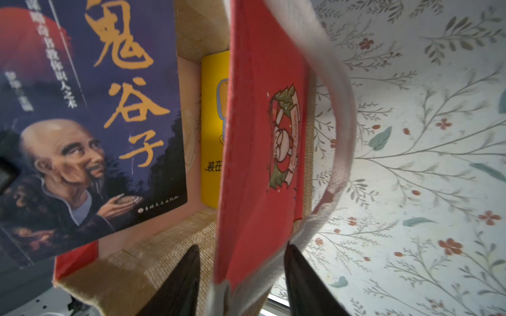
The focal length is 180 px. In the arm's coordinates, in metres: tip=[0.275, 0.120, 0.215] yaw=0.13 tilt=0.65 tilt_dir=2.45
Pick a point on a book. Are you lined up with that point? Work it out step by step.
Book: at (92, 131)
Spot straight below the gripper: (307, 189)
Offset right in the image ≈ -0.106 m
Offset up in the image ≈ 0.065 m
Image right, in the arm's axes = (cos(yaw), sin(yaw)) = (cos(0.13), sin(0.13)) = (0.992, 0.130)
Image up, in the arm's axes = (-sin(yaw), cos(yaw)) = (-0.130, 0.992)
Move = offset right × image right + offset up × image up = -0.106 × (0.992, 0.130) + 0.065 × (-0.130, 0.992) = (-0.114, 0.051) m
New position = tip + move = (0.275, 0.120) + (-0.114, 0.051) = (0.161, 0.171) m
Distance to move = √((-0.114)² + 0.051²) = 0.125 m
Lined up (within 0.02 m)? 0.125 ≥ 0.02, so no
